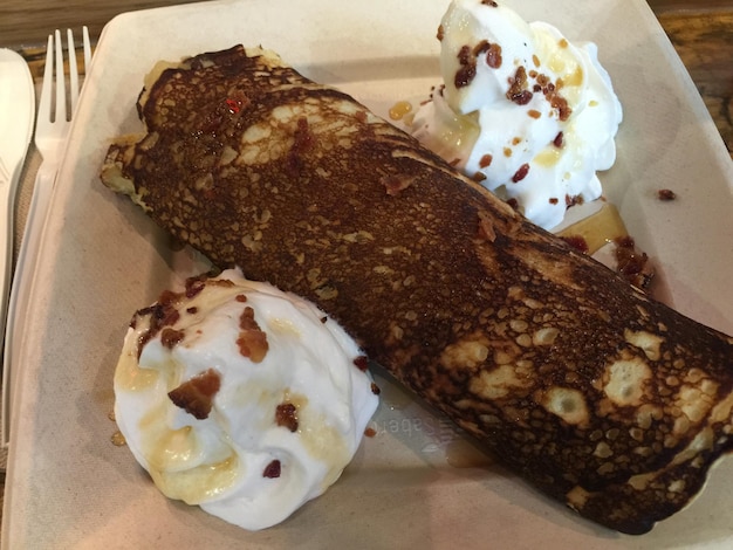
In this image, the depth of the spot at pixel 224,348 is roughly 24 centimeters.
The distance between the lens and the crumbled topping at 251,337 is 24 centimeters.
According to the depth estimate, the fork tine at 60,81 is 35 centimeters from the camera.
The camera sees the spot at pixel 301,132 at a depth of 28 centimeters.
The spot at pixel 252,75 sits 30 centimeters from the camera.
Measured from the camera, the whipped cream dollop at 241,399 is 24 centimeters away.
